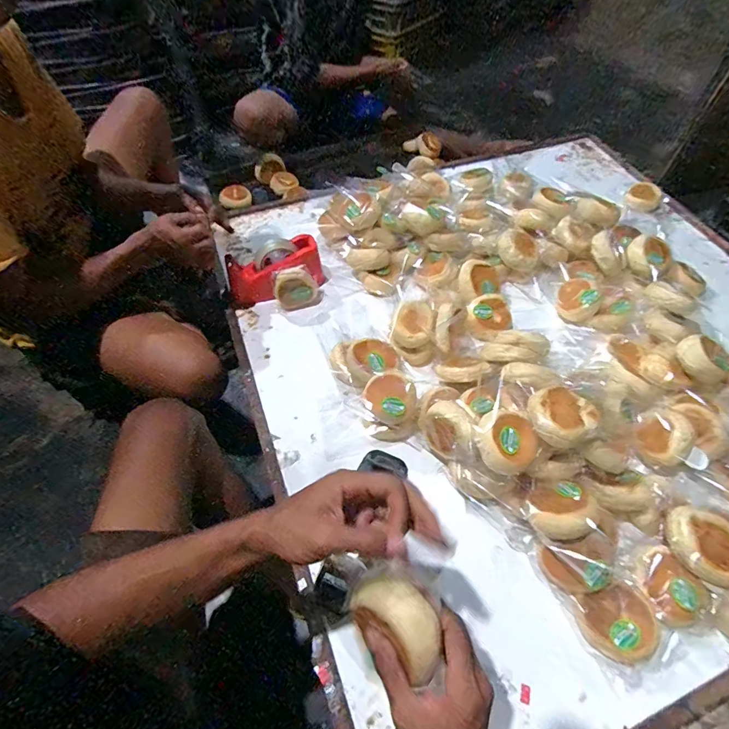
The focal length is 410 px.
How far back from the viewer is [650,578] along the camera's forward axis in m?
0.574

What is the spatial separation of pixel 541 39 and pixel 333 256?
4.339 ft

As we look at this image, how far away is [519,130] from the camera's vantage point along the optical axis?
5.498 ft

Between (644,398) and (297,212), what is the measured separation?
33.54 inches

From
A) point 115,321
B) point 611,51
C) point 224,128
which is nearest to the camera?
point 115,321

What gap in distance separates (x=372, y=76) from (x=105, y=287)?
118.6cm

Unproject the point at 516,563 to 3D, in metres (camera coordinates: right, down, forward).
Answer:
(0.226, 0.295, 0.612)

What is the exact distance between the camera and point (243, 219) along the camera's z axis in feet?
3.445

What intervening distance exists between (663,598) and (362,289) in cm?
71.5

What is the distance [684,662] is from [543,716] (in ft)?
0.676

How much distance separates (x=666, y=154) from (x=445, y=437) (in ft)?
4.959

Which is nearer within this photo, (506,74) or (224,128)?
(224,128)

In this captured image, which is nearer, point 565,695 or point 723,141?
point 565,695

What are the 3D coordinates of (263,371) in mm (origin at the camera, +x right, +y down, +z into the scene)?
(-197, 14, 799)

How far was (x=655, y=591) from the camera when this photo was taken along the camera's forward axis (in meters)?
0.566

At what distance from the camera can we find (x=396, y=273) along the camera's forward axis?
89.5 centimetres

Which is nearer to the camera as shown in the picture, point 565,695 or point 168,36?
point 565,695

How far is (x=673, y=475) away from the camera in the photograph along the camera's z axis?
25.83 inches

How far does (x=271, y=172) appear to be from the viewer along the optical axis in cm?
127.4

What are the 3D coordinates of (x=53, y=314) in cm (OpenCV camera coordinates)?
(-49.9, -8.1, 65.8)

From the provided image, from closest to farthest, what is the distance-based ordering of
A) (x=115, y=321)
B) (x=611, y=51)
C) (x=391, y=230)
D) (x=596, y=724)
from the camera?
1. (x=596, y=724)
2. (x=115, y=321)
3. (x=391, y=230)
4. (x=611, y=51)

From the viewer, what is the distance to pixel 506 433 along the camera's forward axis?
22.70 inches

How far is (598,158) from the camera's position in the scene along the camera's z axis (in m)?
1.187
